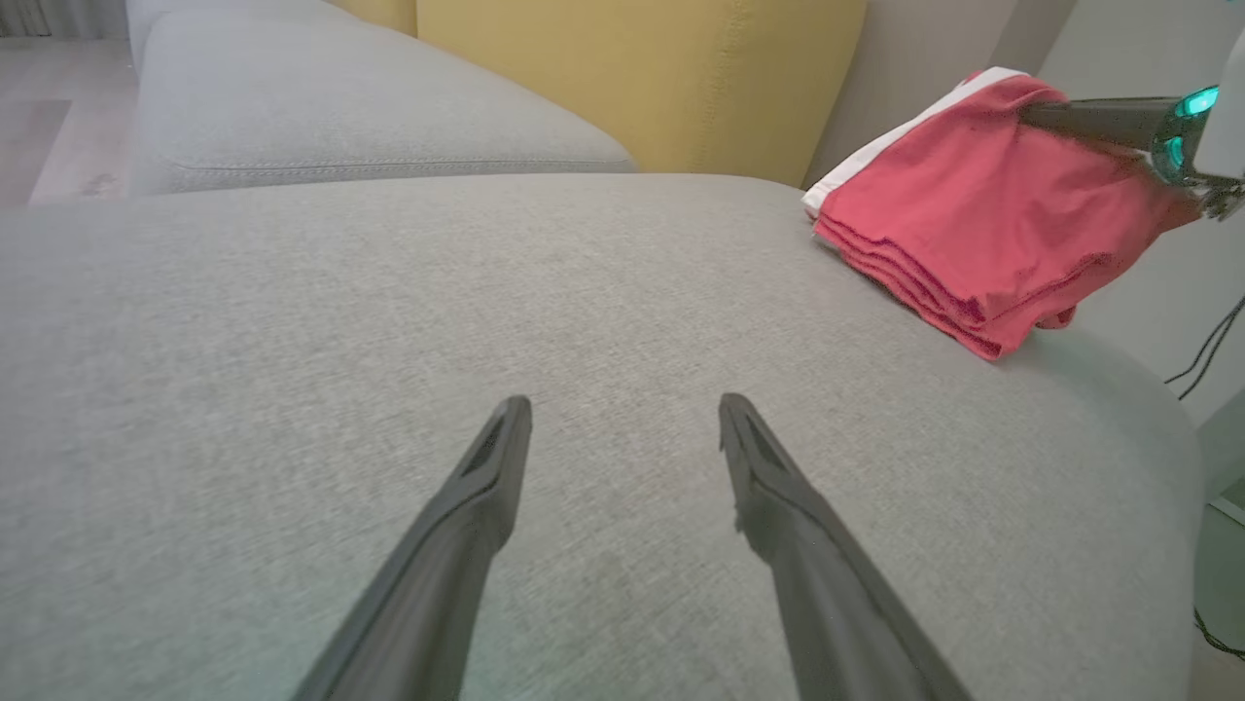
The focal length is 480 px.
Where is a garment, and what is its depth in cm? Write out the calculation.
Location: (974, 224)
Opposite edges: (921, 113), (1077, 305)
Span in pixels = sqrt((1077 - 921)^2 + (305 - 113)^2) = 247 px
Actual span: about 15.3 cm
Distance = focal length * actual span / span in pixels = 480 * 15.3 / 247 = 29.7 cm
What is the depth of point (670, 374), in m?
0.183
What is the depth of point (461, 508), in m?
0.075
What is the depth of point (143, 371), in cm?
13.3
